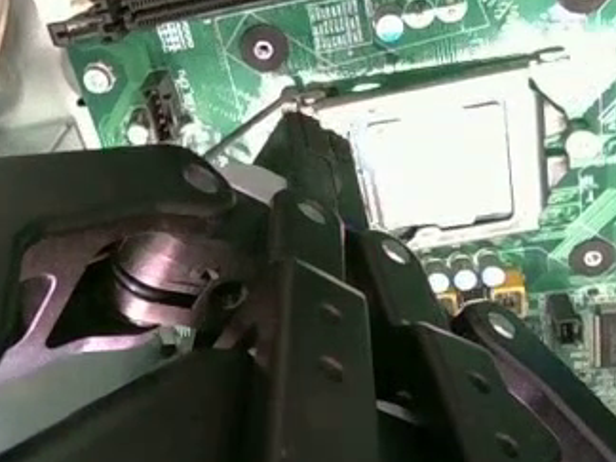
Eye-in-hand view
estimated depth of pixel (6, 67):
200mm
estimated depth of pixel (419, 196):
199mm
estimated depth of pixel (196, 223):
108mm
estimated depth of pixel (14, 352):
94mm
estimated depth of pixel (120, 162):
106mm
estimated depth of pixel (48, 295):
96mm
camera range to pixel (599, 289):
219mm
